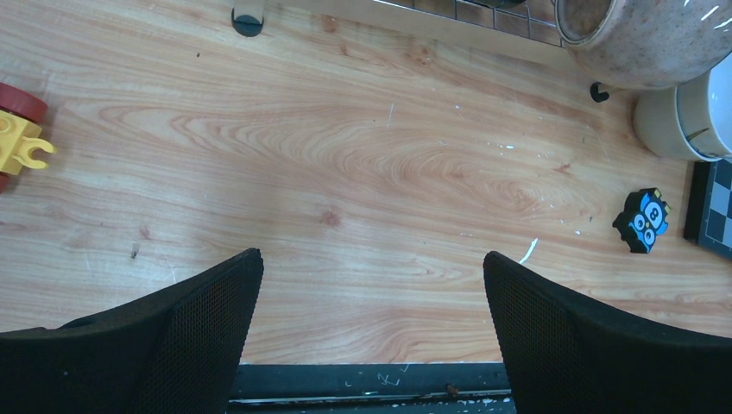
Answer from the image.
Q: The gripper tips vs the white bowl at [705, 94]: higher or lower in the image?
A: Lower
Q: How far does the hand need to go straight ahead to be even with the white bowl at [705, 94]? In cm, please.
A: 23.9 cm
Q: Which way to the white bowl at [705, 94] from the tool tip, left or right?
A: Right
